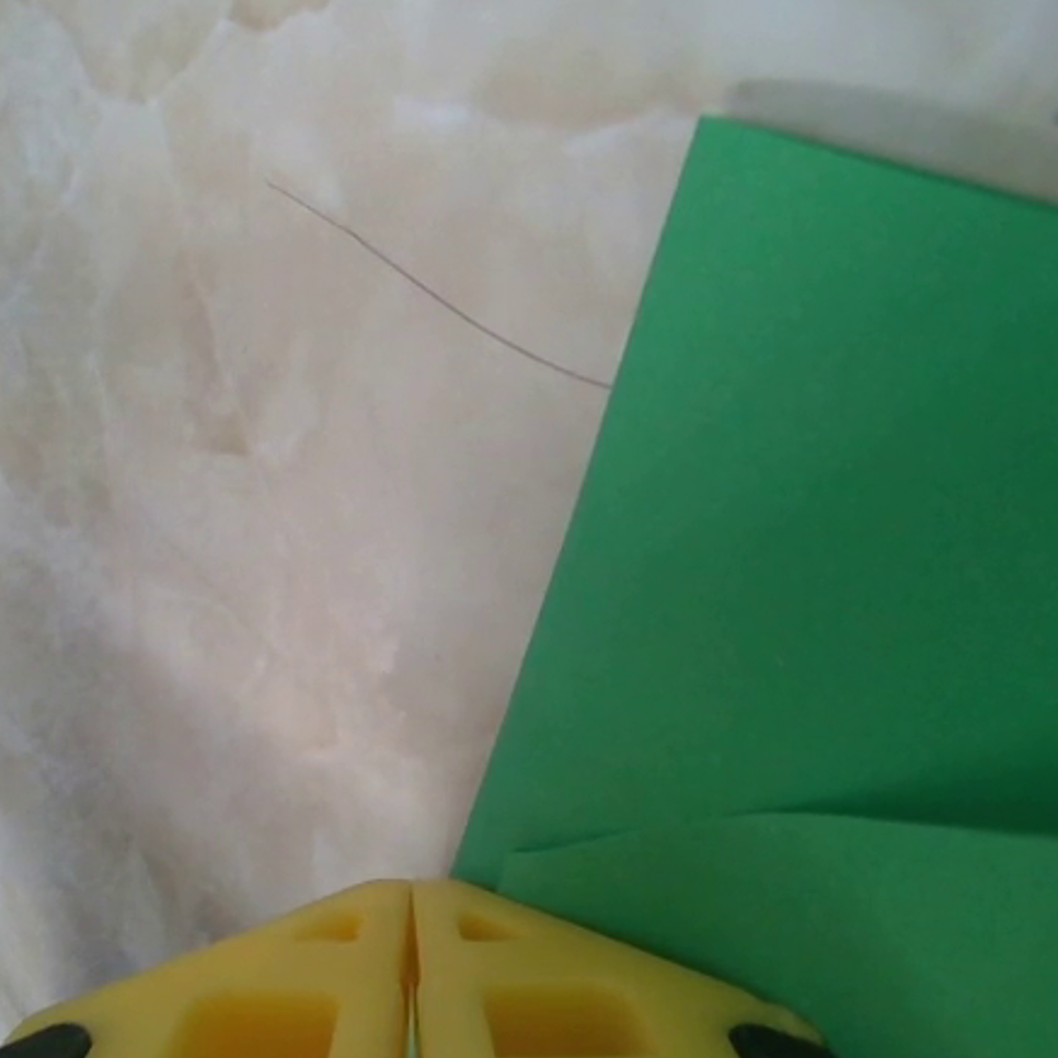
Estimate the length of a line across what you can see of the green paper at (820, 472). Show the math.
Real size ≈ 4.1 cm
Edges: (820, 146), (820, 809)
Size in pixels = 809 − 146 = 663 px
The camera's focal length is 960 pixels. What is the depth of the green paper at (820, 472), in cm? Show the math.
Distance = focal length × real size / size in pixels = 960 × 4.1 / 663 = 5.9 cm
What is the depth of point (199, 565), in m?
0.121
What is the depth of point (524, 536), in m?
0.079
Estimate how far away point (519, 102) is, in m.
0.072
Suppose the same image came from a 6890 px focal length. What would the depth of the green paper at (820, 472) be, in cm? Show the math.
Distance = focal length × real size / size in pixels = 6890 × 4.1 / 663 = 42.6 cm
